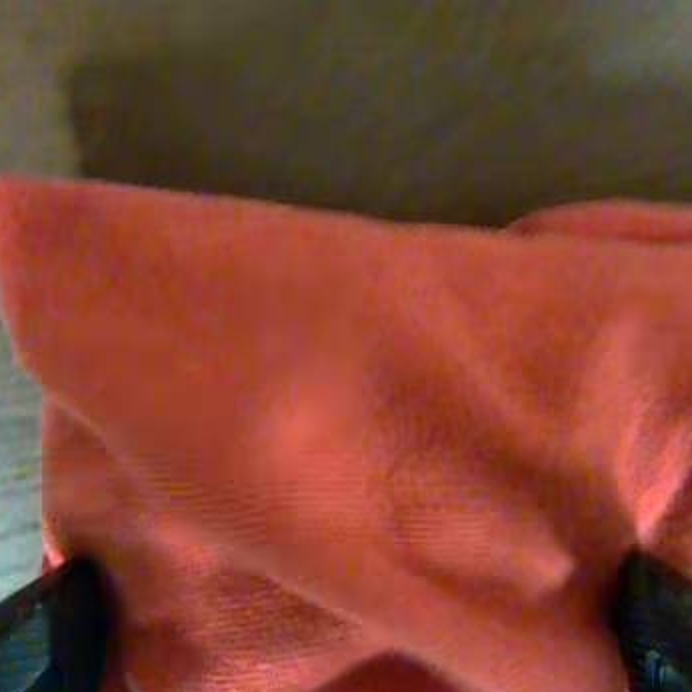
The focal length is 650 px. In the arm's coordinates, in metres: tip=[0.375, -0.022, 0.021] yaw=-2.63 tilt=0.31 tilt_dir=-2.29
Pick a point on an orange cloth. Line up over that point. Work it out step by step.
Orange cloth: at (383, 401)
Going straight down, the gripper lands at: (358, 591)
Error right in the picture: about 0.004 m
Error up in the picture: about 0.028 m
Picture right, in the arm's axes = (cos(yaw), sin(yaw)) = (cos(-2.63), sin(-2.63)) = (-0.872, -0.490)
Picture up, in the arm's axes = (-sin(yaw), cos(yaw)) = (0.490, -0.872)
Move = error right * picture right + error up * picture up = 0.004 * (-0.872, -0.490) + 0.028 * (0.490, -0.872) = (0.010, -0.026) m
Goal = tip + move = (0.375, -0.022) + (0.010, -0.026) = (0.385, -0.048) m
Length of the move = sqrt(0.010^2 + (-0.026)^2) = 0.028 m
Lined up before moving (within 0.02 m)? 0.028 >= 0.02, so no
